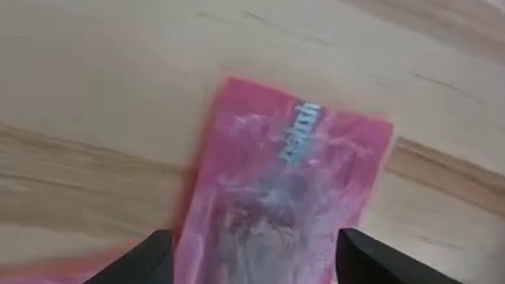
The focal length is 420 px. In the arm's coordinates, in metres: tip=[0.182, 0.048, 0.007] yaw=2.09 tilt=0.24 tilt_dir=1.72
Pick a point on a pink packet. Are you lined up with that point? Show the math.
Pink packet: at (267, 261)
Spot straight below the gripper: (247, 212)
Offset right in the image ≈ 0.007 m
Offset up in the image ≈ -0.019 m
Image right, in the arm's axes = (cos(yaw), sin(yaw)) = (cos(2.09), sin(2.09)) = (-0.496, 0.868)
Image up, in the arm's axes = (-sin(yaw), cos(yaw)) = (-0.868, -0.496)
Move = offset right * image right + offset up * image up = 0.007 * (-0.496, 0.868) + (-0.019) * (-0.868, -0.496) = (0.013, 0.015) m
Goal = tip + move = (0.182, 0.048) + (0.013, 0.015) = (0.195, 0.063) m
Distance to move = sqrt(0.013^2 + 0.015^2) = 0.01985 m
Lined up (within 0.02 m)? 0.01985 < 0.02, so yes
